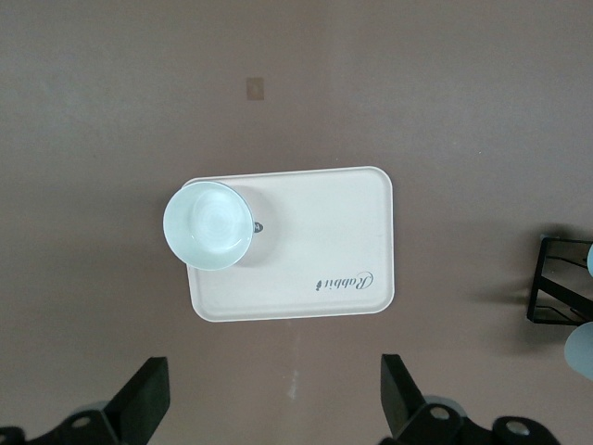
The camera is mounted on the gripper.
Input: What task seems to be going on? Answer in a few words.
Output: Moving a cup on or off a tray
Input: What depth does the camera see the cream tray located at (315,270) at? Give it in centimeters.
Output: Roughly 54.2 cm
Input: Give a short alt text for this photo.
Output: Robot gripper above a tabletop
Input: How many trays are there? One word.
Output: One
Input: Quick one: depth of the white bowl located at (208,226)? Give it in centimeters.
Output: Roughly 52.1 cm
